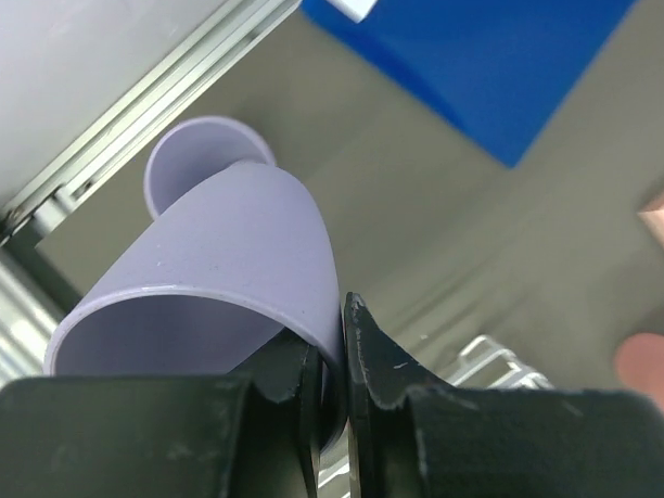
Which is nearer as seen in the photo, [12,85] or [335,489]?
[12,85]

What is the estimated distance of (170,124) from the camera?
0.400m

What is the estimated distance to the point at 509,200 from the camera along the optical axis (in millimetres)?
407

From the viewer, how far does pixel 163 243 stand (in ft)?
0.356

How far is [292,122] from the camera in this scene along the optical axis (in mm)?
398

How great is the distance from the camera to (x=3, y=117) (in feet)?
1.147

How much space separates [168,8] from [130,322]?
1.169ft

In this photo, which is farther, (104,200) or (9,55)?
(104,200)

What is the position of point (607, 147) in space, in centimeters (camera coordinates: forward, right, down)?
(40.2, 26.4, -9.8)

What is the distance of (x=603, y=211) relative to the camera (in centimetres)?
40.8

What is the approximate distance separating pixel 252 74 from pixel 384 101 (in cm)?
12.6

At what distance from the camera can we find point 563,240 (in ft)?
1.348

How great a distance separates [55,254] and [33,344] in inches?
3.70

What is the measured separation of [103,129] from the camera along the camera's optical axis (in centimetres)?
43.8

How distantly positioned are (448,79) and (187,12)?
0.257m

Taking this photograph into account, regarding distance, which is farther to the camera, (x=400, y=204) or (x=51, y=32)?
(x=400, y=204)

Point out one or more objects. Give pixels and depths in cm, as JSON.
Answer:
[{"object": "lavender cup", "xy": [229, 238], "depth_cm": 11.2}]

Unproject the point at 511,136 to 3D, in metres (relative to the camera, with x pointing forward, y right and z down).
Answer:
(0.399, 0.170, -0.107)
